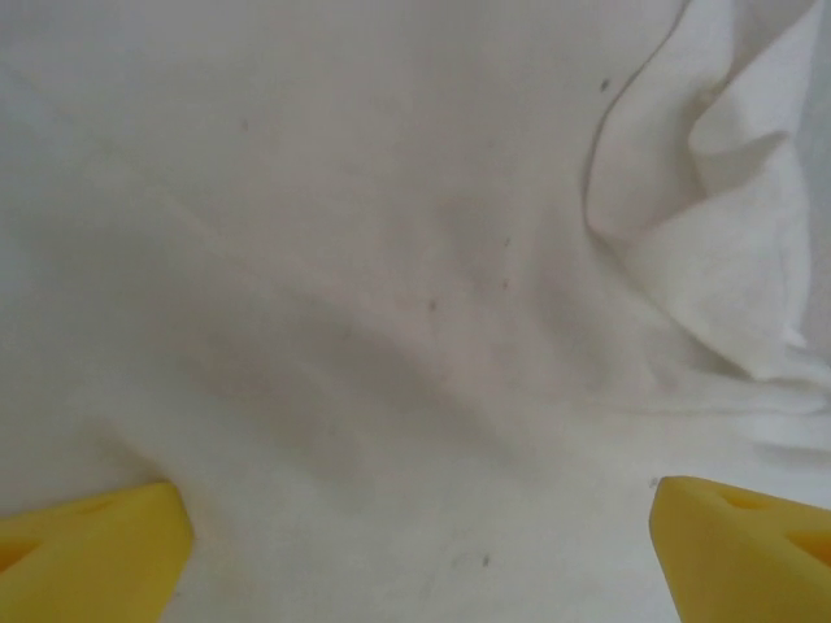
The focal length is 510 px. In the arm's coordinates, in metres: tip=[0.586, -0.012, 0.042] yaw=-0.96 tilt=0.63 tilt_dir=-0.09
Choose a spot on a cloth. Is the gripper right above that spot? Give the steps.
Cloth: pixel (408, 278)
Going straight down, the gripper lands at: (379, 481)
Offset right in the picture ≈ 0.006 m
Offset up in the picture ≈ 0.043 m
Picture right, in the arm's axes = (cos(yaw), sin(yaw)) = (cos(-0.96), sin(-0.96)) = (0.574, -0.819)
Picture up, in the arm's axes = (-sin(yaw), cos(yaw)) = (0.819, 0.574)
Move = offset right · picture right + offset up · picture up = 0.006 · (0.574, -0.819) + 0.043 · (0.819, 0.574) = (0.039, 0.020) m
New position = tip + move = (0.586, -0.012) + (0.039, 0.020) = (0.625, 0.008) m
Length of the move = √(0.039² + 0.020²) = 0.044 m
Lined up (within 0.02 m)? 0.044 ≥ 0.02, so no
